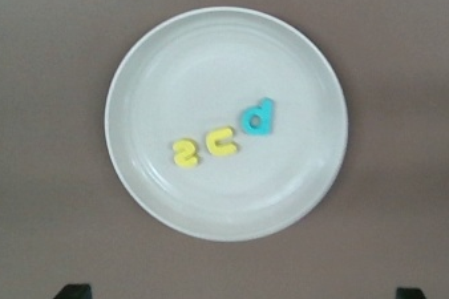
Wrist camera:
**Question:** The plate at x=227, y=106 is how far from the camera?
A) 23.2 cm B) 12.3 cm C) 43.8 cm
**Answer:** C) 43.8 cm

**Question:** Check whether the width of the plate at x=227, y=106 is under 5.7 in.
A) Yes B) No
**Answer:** B) No

